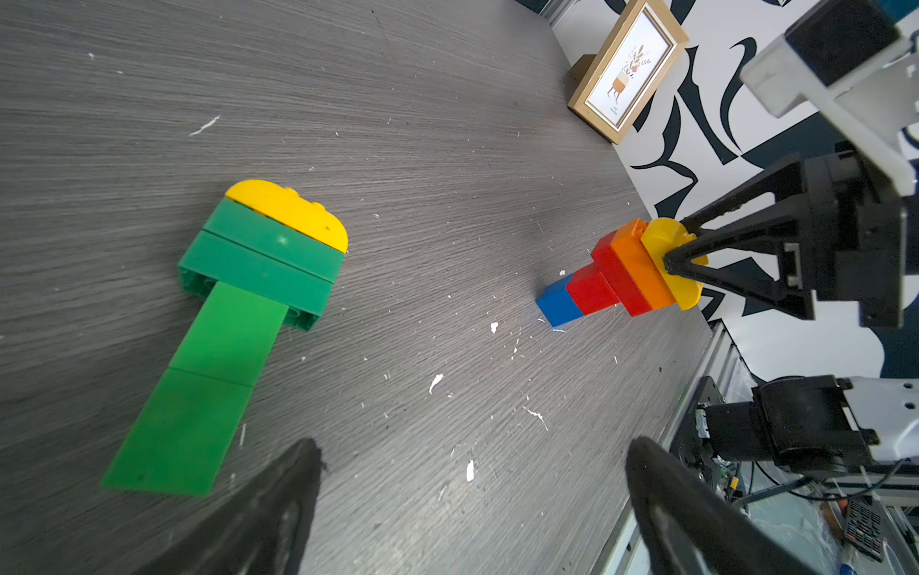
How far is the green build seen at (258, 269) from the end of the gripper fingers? 13.2 centimetres
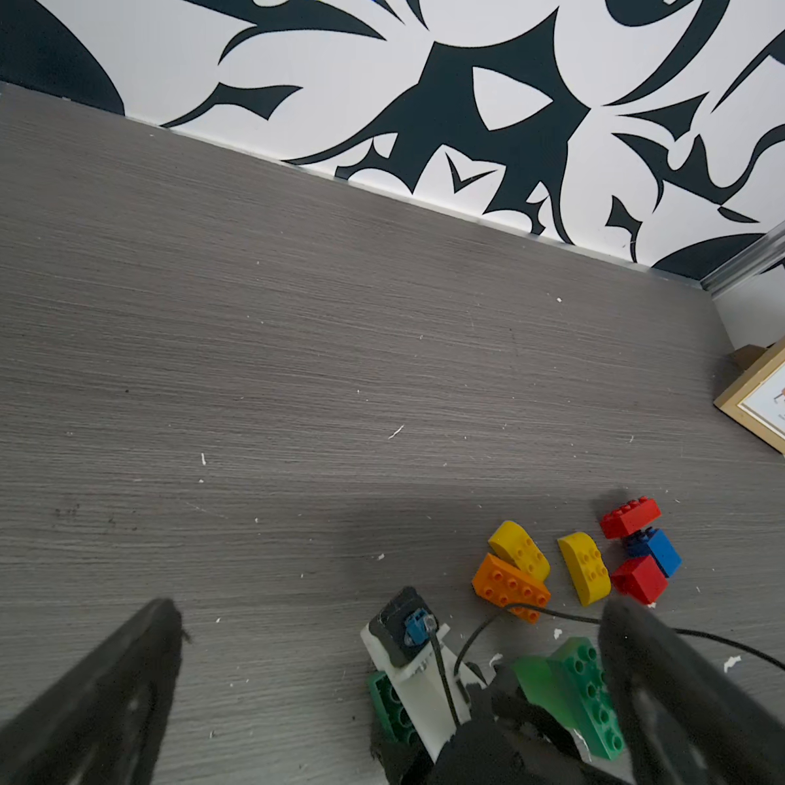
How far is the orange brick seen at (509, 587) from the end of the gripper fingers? 34.9 centimetres
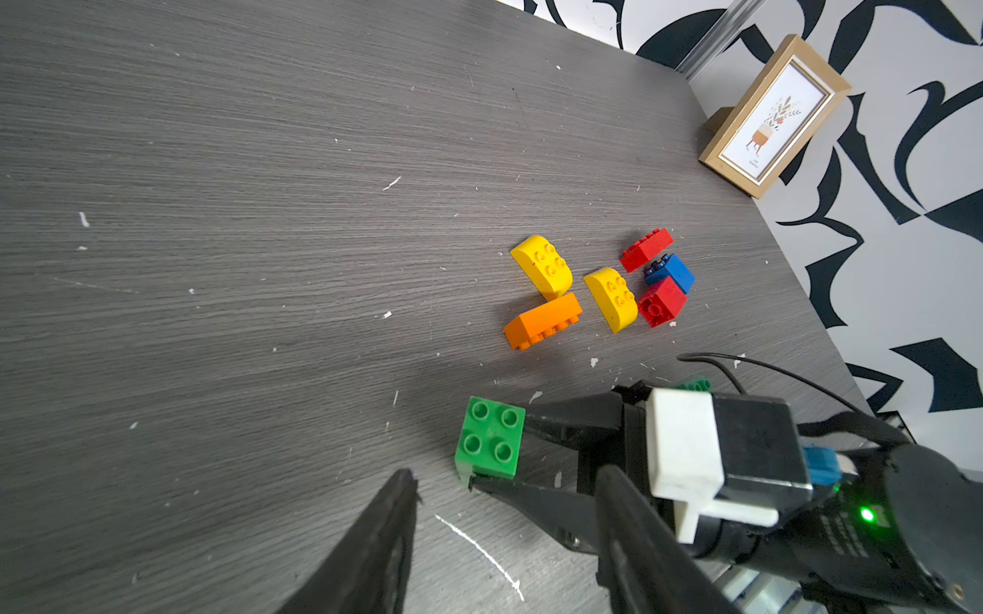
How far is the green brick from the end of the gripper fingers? 8.2 centimetres
